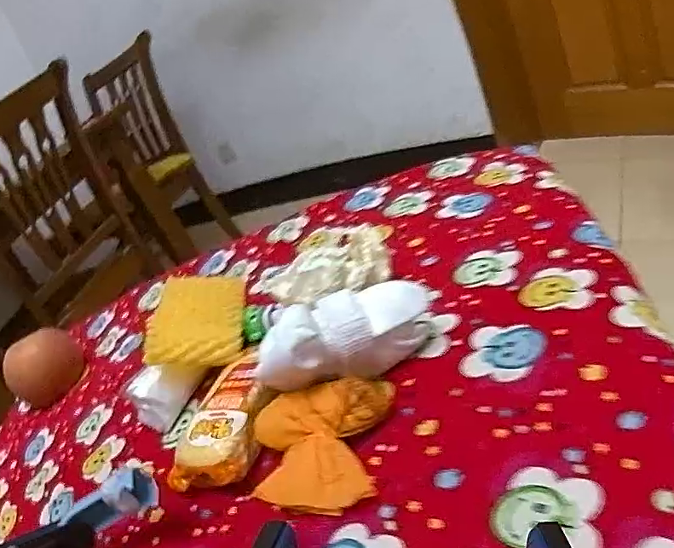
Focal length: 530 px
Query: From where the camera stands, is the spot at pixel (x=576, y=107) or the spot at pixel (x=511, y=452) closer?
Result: The spot at pixel (x=511, y=452).
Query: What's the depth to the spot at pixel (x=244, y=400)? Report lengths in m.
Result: Approx. 0.251 metres.
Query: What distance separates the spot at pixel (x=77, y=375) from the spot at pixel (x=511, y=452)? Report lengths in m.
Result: Approx. 0.392 metres.
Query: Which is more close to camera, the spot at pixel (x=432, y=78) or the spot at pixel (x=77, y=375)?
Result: The spot at pixel (x=77, y=375).
